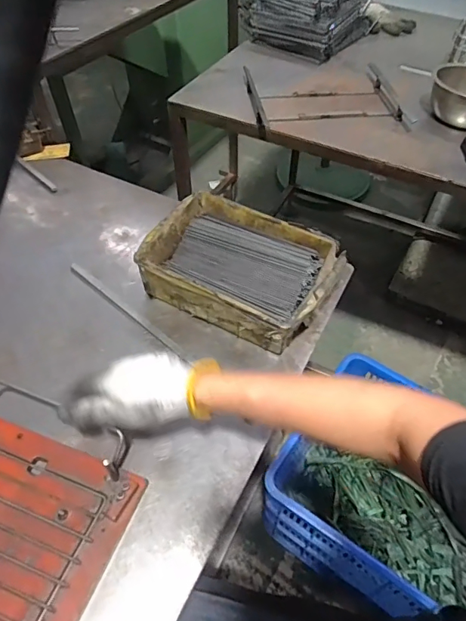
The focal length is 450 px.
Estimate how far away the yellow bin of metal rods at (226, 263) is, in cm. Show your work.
Edges: (149, 230), (317, 308)
Actual size ~ 26.9 cm
Size in pixels = sqrt((317 - 149)**2 + (308 - 230)**2) = 185 px
Depth = focal length * actual size / size in pixels = 450 * 26.9 / 185 = 65.4 cm
